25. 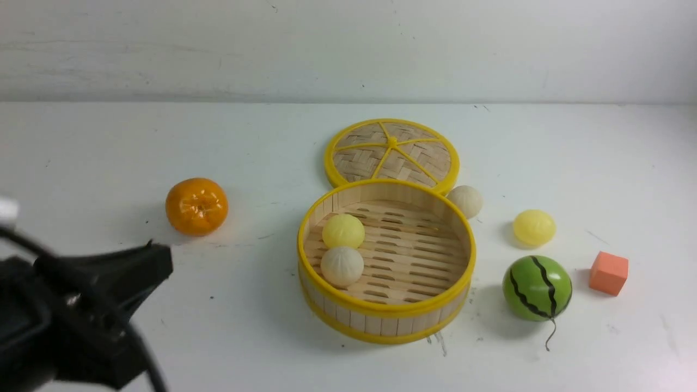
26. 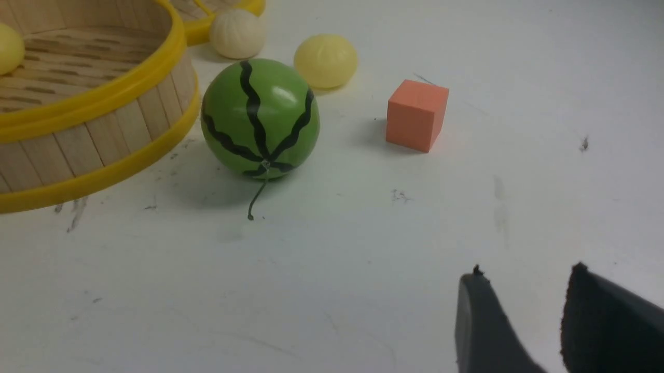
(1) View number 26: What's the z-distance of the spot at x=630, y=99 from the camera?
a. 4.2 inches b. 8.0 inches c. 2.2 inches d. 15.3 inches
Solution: d. 15.3 inches
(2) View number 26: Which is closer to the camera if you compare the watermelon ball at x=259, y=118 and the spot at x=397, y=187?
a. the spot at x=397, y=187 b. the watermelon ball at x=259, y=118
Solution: b. the watermelon ball at x=259, y=118
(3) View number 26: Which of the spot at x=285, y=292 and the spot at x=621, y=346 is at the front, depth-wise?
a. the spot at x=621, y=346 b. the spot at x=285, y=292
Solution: a. the spot at x=621, y=346
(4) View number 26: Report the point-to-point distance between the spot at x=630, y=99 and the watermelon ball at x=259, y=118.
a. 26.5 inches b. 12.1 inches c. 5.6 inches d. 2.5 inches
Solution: b. 12.1 inches
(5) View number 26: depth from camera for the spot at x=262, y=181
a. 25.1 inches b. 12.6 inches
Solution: b. 12.6 inches
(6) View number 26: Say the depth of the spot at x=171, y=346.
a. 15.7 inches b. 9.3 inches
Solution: b. 9.3 inches
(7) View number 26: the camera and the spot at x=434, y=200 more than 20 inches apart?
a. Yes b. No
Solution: b. No
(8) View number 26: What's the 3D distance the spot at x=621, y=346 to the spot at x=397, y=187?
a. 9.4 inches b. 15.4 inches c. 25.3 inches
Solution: a. 9.4 inches
